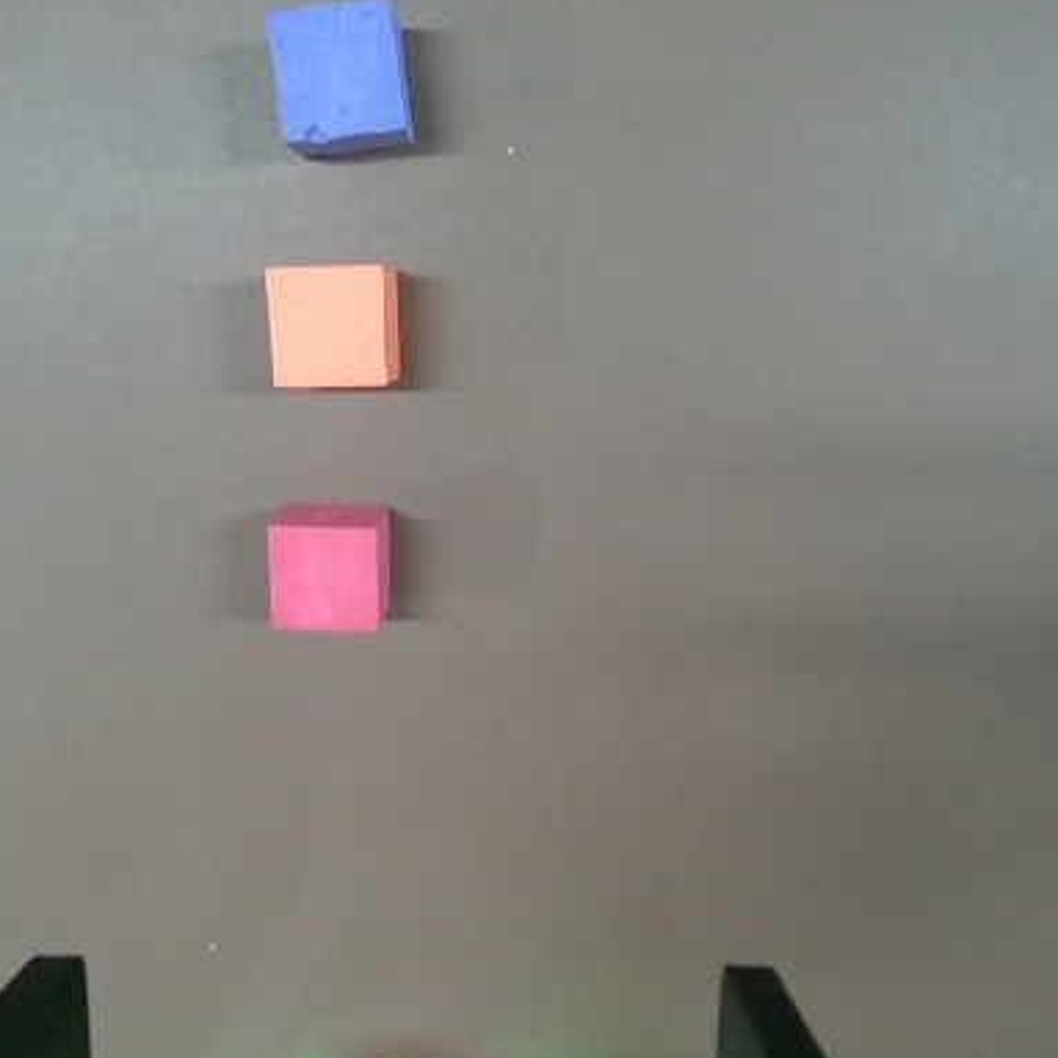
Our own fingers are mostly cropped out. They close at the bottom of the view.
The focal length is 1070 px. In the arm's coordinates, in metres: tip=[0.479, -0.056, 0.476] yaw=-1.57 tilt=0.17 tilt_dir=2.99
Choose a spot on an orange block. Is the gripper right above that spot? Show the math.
Orange block: at (335, 327)
Going straight down, the gripper lands at: (475, 518)
Error right in the image ≈ -0.068 m
Error up in the image ≈ 0.110 m
Image right, in the arm's axes = (cos(yaw), sin(yaw)) = (cos(-1.57), sin(-1.57)) = (0.001, -1.000)
Image up, in the arm's axes = (-sin(yaw), cos(yaw)) = (1.000, 0.001)
Move = error right * image right + error up * image up = -0.068 * (0.001, -1.000) + 0.110 * (1.000, 0.001) = (0.110, 0.068) m
Target = tip + move = (0.479, -0.056) + (0.110, 0.068) = (0.589, 0.012) m
Length of the move = sqrt(0.110^2 + 0.068^2) = 0.129 m
Lined up (within 0.02 m)? 0.129 >= 0.02, so no
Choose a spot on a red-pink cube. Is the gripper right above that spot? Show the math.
Red-pink cube: at (330, 567)
Going straight down, the gripper lands at: (475, 518)
Error right in the image ≈ -0.079 m
Error up in the image ≈ -0.017 m
Image right, in the arm's axes = (cos(yaw), sin(yaw)) = (cos(-1.57), sin(-1.57)) = (0.001, -1.000)
Image up, in the arm's axes = (-sin(yaw), cos(yaw)) = (1.000, 0.001)
Move = error right * image right + error up * image up = -0.079 * (0.001, -1.000) + (-0.017) * (1.000, 0.001) = (-0.017, 0.079) m
Target = tip + move = (0.479, -0.056) + (-0.017, 0.079) = (0.462, 0.023) m
Length of the move = sqrt((-0.017)^2 + 0.079^2) = 0.081 m
Lined up (within 0.02 m)? 0.081 >= 0.02, so no
